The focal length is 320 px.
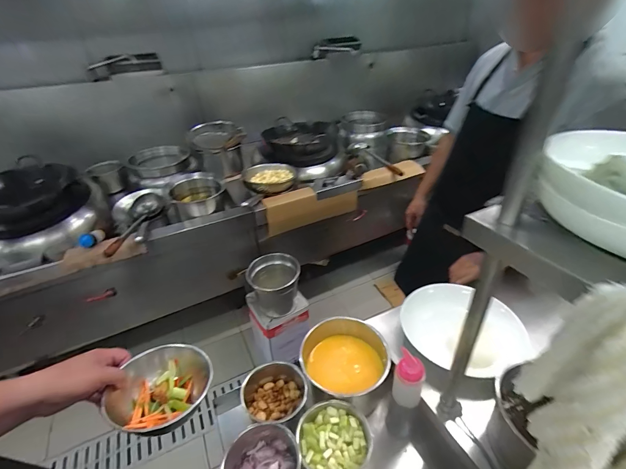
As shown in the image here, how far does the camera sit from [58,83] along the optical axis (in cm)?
188.2

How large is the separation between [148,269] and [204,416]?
2.496 ft

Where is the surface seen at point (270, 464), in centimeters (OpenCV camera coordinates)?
(-7.9, 42.8, 59.6)

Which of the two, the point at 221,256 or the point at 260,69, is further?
the point at 260,69

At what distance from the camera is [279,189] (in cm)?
158.2

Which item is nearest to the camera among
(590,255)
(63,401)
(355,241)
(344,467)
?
(590,255)

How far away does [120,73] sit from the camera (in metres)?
1.707

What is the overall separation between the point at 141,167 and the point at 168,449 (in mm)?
1457

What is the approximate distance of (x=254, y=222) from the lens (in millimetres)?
1503

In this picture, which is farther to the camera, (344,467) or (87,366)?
(344,467)

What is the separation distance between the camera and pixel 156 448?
1434 millimetres

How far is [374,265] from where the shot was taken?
2.472m

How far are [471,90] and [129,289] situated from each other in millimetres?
1532

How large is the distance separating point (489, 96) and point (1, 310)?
1.813 m

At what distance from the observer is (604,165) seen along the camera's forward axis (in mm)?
276

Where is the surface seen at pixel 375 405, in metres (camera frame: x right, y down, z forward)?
(0.141, 0.389, 0.727)

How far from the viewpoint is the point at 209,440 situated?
4.805 ft

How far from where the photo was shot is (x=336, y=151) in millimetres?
1861

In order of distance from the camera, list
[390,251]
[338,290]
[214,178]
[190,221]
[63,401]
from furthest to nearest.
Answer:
[390,251]
[338,290]
[214,178]
[190,221]
[63,401]

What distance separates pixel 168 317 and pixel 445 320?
5.897ft

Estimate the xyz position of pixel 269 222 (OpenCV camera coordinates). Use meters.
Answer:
(-0.208, -0.060, 1.534)

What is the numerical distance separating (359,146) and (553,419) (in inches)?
78.59

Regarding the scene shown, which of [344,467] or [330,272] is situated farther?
[330,272]
